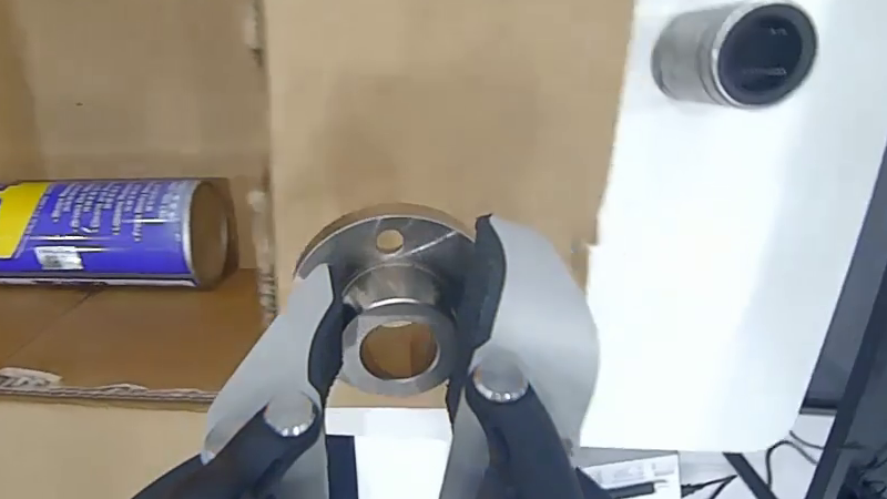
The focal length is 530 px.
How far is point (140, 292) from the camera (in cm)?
33.5
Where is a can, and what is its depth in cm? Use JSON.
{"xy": [90, 228], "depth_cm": 30.2}
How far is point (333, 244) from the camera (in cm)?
13.0
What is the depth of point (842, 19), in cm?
28.8
